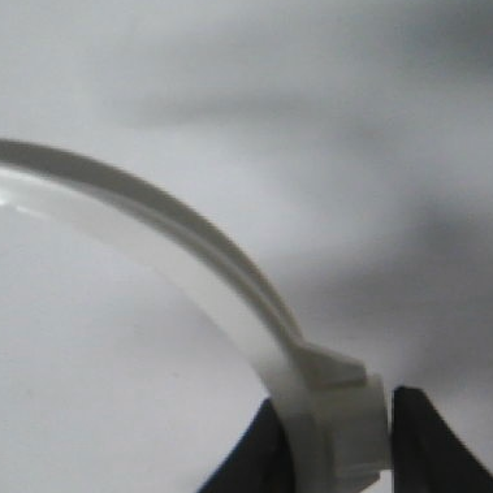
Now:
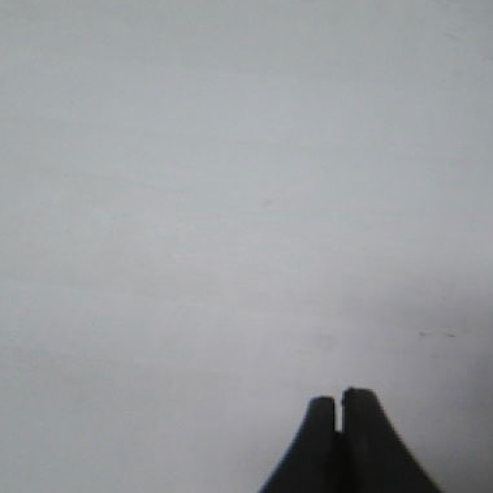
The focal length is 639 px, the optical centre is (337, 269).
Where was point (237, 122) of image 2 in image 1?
out of view
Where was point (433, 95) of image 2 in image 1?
out of view
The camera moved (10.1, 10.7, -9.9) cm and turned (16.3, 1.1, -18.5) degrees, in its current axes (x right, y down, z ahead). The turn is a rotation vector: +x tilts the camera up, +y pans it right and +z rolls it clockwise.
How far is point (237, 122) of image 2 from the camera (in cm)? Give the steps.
Match in image 1: out of view, so can't triangulate
Depth ≈ 28.3 cm
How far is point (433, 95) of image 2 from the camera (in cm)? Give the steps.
Match in image 1: out of view, so can't triangulate
Depth ≈ 28.1 cm
